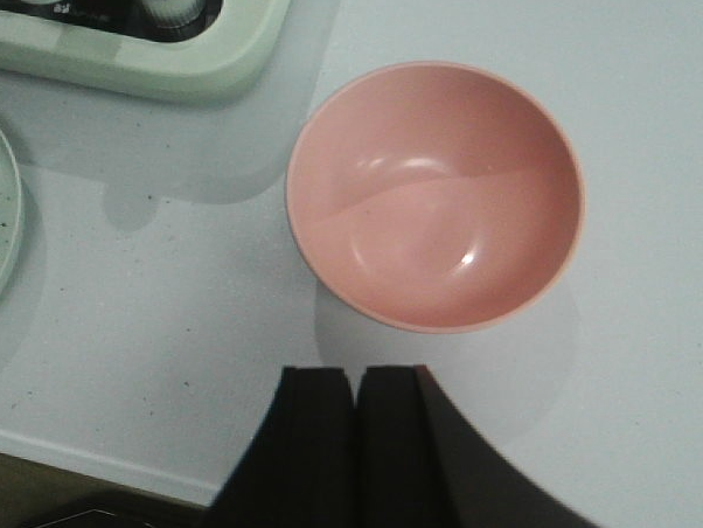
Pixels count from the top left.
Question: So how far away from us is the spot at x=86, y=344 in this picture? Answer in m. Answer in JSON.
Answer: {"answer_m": 0.297}

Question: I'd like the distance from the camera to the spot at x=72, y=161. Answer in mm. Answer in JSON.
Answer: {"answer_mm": 329}

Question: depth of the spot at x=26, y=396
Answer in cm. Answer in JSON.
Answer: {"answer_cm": 28.9}

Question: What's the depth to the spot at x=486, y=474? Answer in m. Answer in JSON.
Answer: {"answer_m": 0.078}

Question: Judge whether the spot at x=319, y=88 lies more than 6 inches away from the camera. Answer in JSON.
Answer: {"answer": true}

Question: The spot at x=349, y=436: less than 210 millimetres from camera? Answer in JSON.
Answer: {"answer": true}

